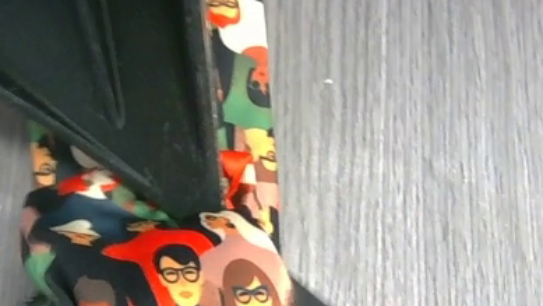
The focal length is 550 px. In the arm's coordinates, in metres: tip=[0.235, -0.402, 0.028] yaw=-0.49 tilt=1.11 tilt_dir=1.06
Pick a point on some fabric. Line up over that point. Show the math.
Fabric: pixel (179, 302)
Going straight down, the gripper lands at: (178, 281)
Error right in the picture ≈ -0.002 m
Error up in the picture ≈ -0.009 m
Picture right, in the arm's axes = (cos(yaw), sin(yaw)) = (cos(-0.49), sin(-0.49)) = (0.882, -0.471)
Picture up, in the arm's axes = (-sin(yaw), cos(yaw)) = (0.471, 0.882)
Move = error right * picture right + error up * picture up = -0.002 * (0.882, -0.471) + (-0.009) * (0.471, 0.882) = (-0.006, -0.007) m
New position = tip + move = (0.235, -0.402) + (-0.006, -0.007) = (0.229, -0.409) m
Distance to move = sqrt((-0.006)^2 + (-0.007)^2) = 0.009 m
Lined up before moving (within 0.02 m)? 0.009 < 0.02, so yes
